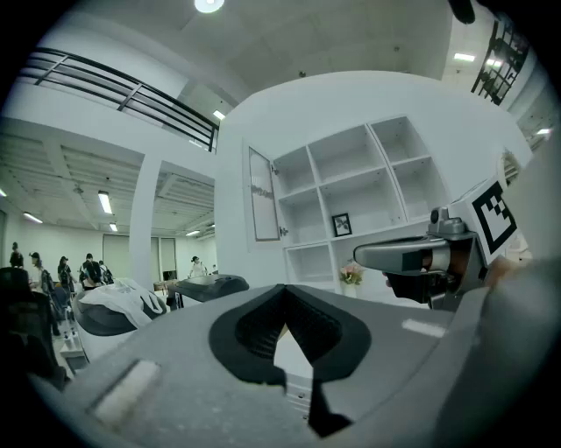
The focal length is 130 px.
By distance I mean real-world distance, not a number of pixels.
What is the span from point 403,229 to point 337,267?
465 mm

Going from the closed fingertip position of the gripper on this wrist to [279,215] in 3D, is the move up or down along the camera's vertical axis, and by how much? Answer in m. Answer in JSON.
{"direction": "up", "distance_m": 0.090}

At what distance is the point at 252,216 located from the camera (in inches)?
24.30

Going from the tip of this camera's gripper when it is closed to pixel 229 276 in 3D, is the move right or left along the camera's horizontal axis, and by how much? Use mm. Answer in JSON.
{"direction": "left", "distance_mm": 439}

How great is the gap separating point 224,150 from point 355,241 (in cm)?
199.9

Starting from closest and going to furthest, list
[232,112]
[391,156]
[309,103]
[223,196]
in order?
[391,156] → [309,103] → [223,196] → [232,112]

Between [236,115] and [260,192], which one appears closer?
[260,192]

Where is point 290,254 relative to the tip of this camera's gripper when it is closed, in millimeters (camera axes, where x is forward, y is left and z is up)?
(711, -47, -155)

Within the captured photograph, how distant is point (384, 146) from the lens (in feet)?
2.359

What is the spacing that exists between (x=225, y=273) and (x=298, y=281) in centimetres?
100.7

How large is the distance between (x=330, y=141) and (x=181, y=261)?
6874mm

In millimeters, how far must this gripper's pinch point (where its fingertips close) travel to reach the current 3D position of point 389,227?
661

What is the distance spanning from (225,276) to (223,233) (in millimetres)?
687

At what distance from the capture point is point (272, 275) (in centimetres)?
111.7

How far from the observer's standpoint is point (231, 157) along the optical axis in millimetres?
1605

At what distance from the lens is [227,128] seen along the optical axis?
5.947 ft

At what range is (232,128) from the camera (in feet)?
5.659

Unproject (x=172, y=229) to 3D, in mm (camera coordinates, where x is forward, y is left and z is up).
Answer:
(4022, 3998, -304)

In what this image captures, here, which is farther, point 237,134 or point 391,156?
point 237,134

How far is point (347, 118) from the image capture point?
0.885 m

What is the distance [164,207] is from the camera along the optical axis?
8.134ft

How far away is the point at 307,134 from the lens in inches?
42.14

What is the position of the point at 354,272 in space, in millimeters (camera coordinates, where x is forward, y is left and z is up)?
(681, -420, -297)

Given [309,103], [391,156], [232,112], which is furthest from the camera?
[232,112]

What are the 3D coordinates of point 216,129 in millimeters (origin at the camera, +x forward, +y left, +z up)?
(2078, 1235, 1749)

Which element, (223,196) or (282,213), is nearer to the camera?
(282,213)

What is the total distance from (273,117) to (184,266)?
662.0 centimetres
